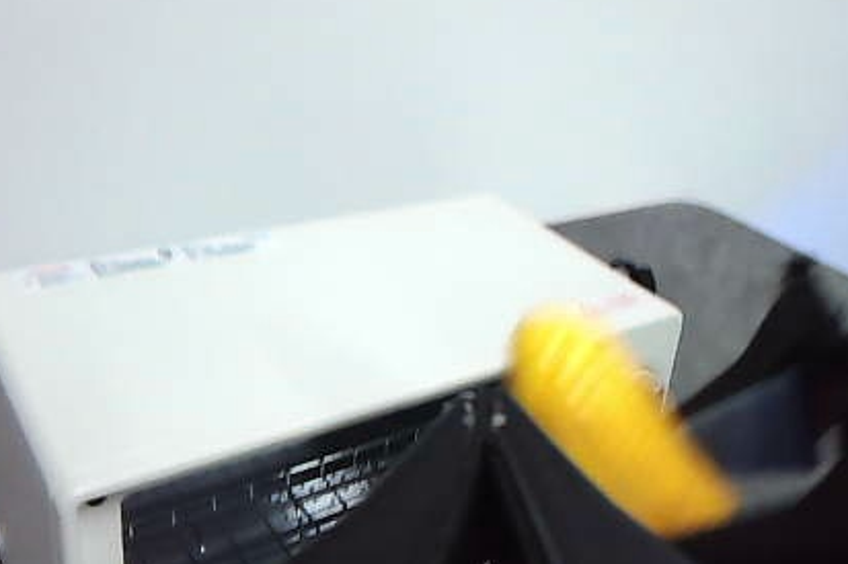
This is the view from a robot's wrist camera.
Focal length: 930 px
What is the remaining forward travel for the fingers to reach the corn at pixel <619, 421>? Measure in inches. 4.7
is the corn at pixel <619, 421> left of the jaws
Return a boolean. false
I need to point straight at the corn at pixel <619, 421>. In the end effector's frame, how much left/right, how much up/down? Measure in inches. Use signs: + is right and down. 1.4, 2.7
